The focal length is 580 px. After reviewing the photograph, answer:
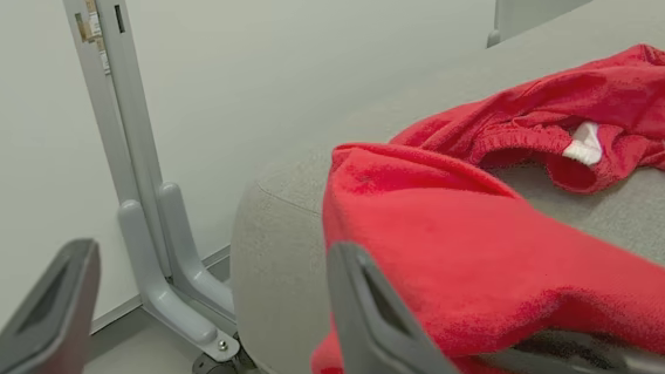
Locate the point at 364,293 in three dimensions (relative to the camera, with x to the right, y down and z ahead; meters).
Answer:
(0.005, 0.017, 0.094)

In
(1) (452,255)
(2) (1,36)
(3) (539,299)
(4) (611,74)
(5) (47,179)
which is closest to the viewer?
(3) (539,299)

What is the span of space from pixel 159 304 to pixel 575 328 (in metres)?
0.755

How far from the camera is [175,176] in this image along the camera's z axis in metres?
0.842

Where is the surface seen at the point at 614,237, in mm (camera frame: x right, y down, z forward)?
(189, 36, 443)

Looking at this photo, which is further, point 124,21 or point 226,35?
point 226,35

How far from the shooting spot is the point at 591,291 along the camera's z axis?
5.23 inches

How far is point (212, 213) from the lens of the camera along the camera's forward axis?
36.08 inches

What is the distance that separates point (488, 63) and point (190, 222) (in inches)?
18.42

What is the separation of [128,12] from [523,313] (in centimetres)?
71.4

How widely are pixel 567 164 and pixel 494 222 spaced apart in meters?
0.333

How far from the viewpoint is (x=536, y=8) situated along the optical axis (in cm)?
291.8

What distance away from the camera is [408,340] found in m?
0.085

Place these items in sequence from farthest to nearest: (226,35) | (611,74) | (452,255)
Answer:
(226,35) > (611,74) > (452,255)

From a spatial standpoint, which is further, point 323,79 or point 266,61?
point 323,79

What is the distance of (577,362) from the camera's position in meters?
0.135

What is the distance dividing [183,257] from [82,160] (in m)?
0.227

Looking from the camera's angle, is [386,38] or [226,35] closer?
[226,35]

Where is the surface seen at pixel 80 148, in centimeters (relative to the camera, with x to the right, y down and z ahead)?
(-32.9, -5.4, 71.4)

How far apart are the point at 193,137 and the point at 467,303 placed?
0.761 metres

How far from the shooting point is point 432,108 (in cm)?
66.1

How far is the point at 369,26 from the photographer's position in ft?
3.604

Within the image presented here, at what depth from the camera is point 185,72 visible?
0.814m
